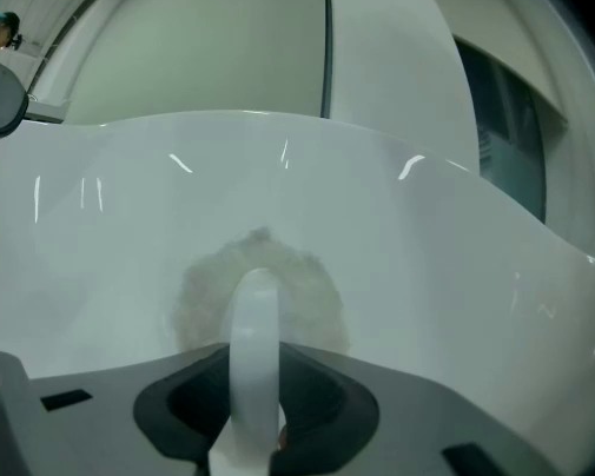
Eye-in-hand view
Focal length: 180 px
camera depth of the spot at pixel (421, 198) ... 0.168 m
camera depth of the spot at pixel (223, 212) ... 0.137 m
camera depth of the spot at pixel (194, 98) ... 0.355 m
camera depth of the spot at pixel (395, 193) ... 0.165 m
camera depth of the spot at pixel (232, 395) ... 0.078 m
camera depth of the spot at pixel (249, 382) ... 0.082 m
